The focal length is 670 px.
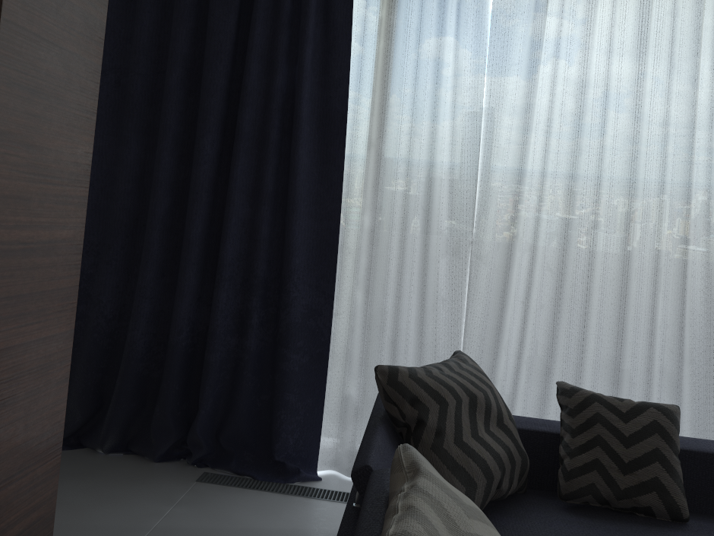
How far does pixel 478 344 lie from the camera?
308cm

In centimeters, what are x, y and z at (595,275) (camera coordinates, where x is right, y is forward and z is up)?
(105, 298, -3)

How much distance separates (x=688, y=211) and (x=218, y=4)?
2278 mm

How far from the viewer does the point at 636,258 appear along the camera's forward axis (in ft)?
9.78

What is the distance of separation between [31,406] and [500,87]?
2.24 meters

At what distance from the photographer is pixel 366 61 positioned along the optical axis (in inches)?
120

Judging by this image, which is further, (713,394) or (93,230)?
(93,230)

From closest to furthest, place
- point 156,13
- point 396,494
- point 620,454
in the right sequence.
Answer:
1. point 396,494
2. point 620,454
3. point 156,13

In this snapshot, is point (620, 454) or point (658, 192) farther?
point (658, 192)

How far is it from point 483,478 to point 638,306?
140cm

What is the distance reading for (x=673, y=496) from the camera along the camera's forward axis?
7.08 ft

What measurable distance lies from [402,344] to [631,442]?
3.67 ft

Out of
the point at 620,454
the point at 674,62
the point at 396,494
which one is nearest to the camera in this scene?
the point at 396,494

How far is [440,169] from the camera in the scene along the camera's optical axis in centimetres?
305

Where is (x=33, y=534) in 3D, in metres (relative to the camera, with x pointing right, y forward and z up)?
(-0.87, 1.87, -0.71)

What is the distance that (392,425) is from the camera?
6.79 ft

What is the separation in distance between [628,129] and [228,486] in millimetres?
2311

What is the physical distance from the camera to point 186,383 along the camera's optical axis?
3.16 m

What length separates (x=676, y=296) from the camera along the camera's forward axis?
9.60ft

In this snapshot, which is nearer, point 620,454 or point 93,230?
point 620,454

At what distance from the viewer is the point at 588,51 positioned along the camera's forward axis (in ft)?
9.46

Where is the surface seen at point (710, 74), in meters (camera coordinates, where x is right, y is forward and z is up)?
(1.53, 2.85, 0.84)

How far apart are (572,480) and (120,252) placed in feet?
7.04
